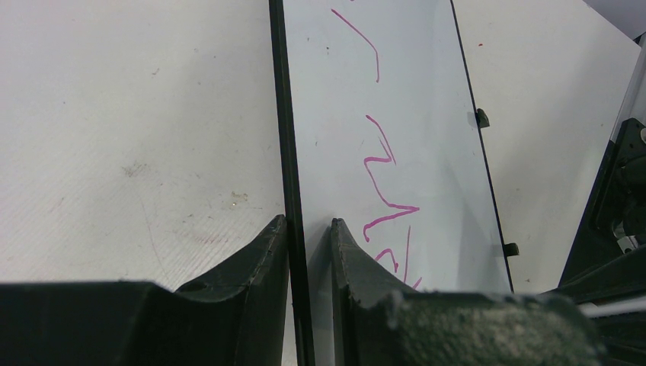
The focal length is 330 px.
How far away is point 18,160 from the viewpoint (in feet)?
0.902

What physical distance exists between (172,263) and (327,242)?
0.647 ft

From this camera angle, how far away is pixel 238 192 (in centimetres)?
31.6

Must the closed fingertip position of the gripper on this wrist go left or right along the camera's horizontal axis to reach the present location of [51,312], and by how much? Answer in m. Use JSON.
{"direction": "left", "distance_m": 0.022}

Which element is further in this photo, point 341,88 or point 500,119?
point 500,119

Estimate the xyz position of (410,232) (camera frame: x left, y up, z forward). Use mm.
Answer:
(-56, -28, 204)

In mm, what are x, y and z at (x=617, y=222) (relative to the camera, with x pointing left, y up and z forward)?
(-384, -45, 422)

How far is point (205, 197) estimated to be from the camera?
30.7cm

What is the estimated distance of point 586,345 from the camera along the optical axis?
3.1 centimetres

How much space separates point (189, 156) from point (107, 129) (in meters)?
0.075

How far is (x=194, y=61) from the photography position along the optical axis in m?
0.336

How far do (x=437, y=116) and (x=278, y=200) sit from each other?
16.5 cm

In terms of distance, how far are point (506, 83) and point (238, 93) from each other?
35.1 centimetres

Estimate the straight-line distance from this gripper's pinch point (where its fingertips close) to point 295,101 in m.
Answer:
0.057

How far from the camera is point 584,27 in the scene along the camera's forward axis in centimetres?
51.3

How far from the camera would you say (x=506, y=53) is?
0.452m

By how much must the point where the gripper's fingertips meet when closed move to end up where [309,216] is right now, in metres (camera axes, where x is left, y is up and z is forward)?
(0.000, 0.004, -0.007)

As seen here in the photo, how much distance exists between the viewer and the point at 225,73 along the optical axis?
34.2 cm

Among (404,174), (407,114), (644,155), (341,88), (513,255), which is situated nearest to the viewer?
(341,88)

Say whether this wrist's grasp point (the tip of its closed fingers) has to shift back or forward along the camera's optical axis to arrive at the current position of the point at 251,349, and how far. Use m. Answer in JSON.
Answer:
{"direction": "back", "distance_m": 0.071}

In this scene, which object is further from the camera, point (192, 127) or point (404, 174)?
point (192, 127)

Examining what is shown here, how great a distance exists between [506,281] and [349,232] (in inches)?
11.46

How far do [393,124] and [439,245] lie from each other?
9.1 centimetres

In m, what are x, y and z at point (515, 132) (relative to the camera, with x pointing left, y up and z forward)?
(-0.251, 0.071, 0.422)

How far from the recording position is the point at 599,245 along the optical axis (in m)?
0.411

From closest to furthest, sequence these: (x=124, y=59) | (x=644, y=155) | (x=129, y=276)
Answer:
(x=129, y=276)
(x=124, y=59)
(x=644, y=155)

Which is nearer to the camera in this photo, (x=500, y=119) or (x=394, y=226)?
(x=394, y=226)
